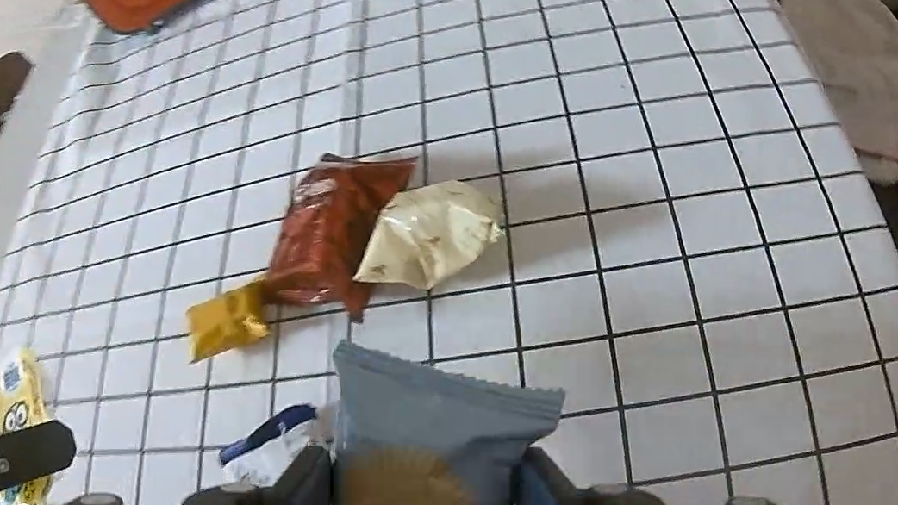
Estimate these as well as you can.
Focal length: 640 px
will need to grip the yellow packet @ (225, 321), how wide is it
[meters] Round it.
0.03 meters
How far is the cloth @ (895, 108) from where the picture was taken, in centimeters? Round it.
58 centimeters
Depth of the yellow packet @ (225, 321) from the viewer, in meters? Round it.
0.36 meters
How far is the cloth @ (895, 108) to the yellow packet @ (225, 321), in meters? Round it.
0.74 meters
